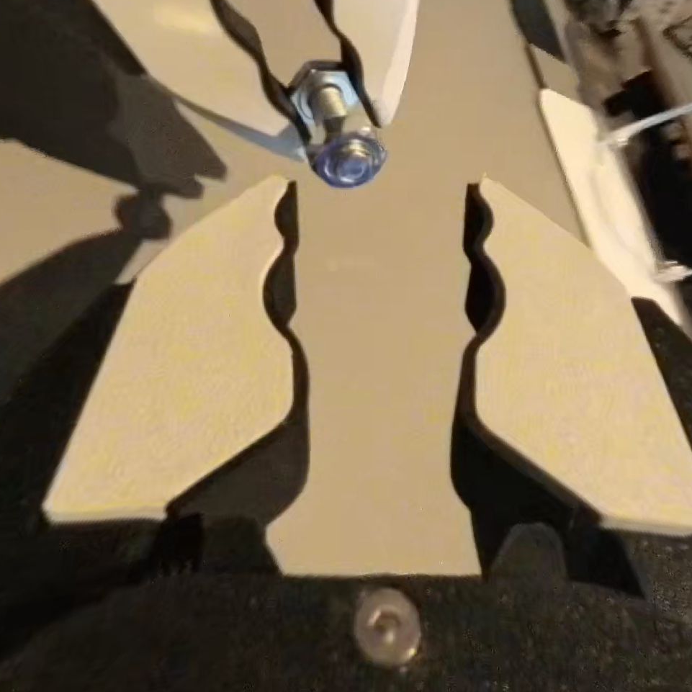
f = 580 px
1. Tell me how far into the scene the point at [562, 52] sits, measured from the camera. Measure in inches.
21.3
2. Is the point at [160, 531] or the nut at [348, 156] the nearer one?
point at [160, 531]
3. At what distance from the camera does the point at [316, 423] appear? Measure in inches.
8.6
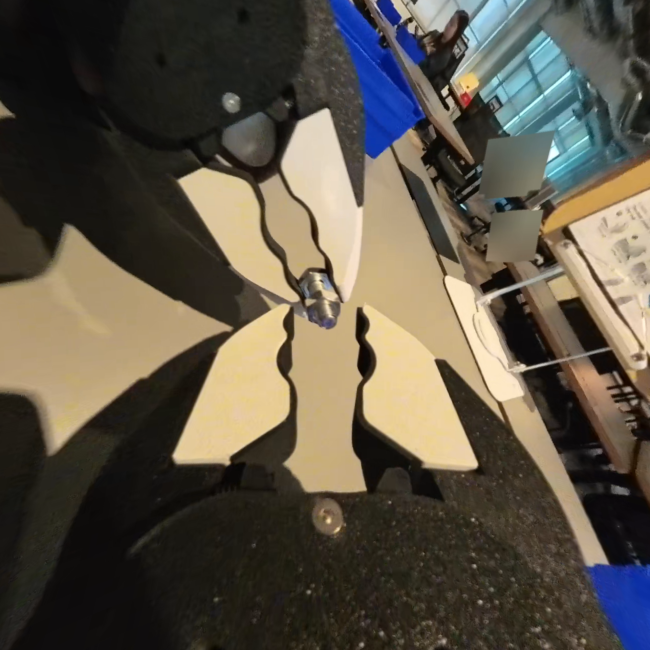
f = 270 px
4. Tell me how far into the scene the blue bin at [383, 88] sits, measured from the camera. Measure in inches.
15.7
5. Is the point at [435, 17] or the point at [112, 560] the nearer one?
point at [112, 560]
6. At what distance from the camera does the point at [470, 129] appear? Measure in inches.
121.4
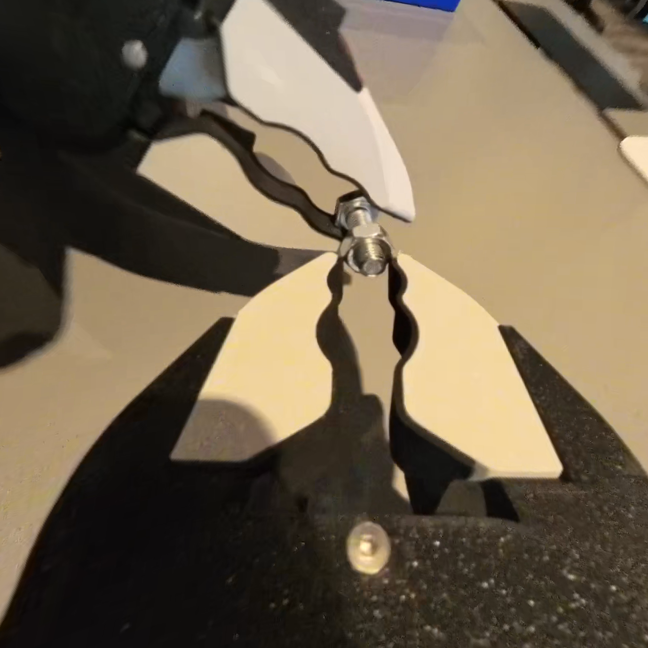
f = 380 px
7. Tell me how far into the scene the point at [402, 226] sits, measured from the camera. Measure in inches.
9.6
8. Is the point at [204, 438] or the nut at [368, 243] the nearer one?
point at [204, 438]
9. At what distance from the camera does the grey table at [549, 319] appear? Measure in inches.
9.0
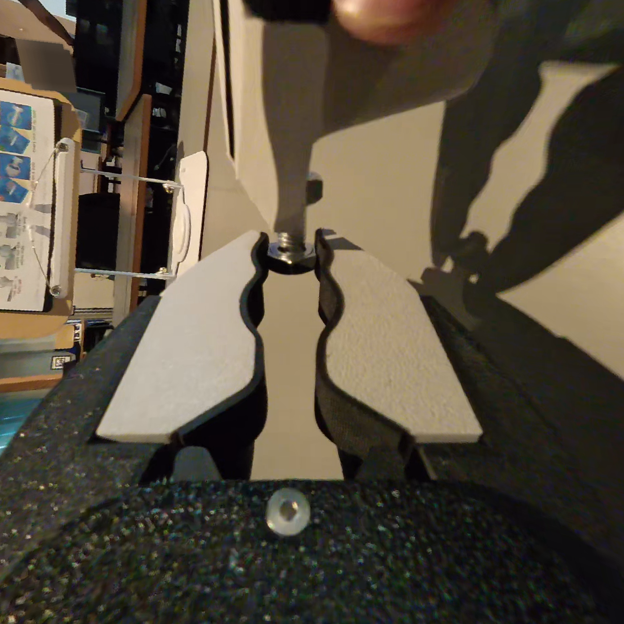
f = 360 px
10. Tell me how far into the scene the bolt at [290, 249] sits, measured from the camera. Measure in inches.
4.5
11. Is the point at [435, 60] or the point at [510, 52] the nearer one?
point at [435, 60]
12. At what distance from the camera does the point at [449, 459] appear? Measure in inches.
2.6
